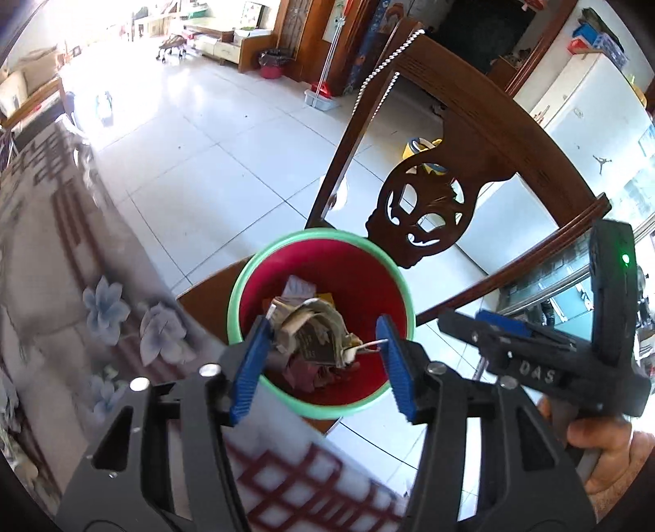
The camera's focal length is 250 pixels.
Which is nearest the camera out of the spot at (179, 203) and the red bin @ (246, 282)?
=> The red bin @ (246, 282)
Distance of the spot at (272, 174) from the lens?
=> 127.5 centimetres
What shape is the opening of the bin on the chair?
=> Round
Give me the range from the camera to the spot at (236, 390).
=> 6.9 centimetres
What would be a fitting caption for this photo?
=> A gripper reaches over a bin of scraps on a wooden chair in a tiled room.
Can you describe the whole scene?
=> A dark gripper with blue-tipped jaws is held above a bin of crumpled scraps, which sits on a carved wooden chair. A table with a floral cloth is on the left, and a pale tiled floor stretches back into the room. A hand is visible at the lower right, near the gripper.
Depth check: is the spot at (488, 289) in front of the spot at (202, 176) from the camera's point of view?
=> Yes
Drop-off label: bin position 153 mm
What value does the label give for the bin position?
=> The label gives the bin position as 153 mm.
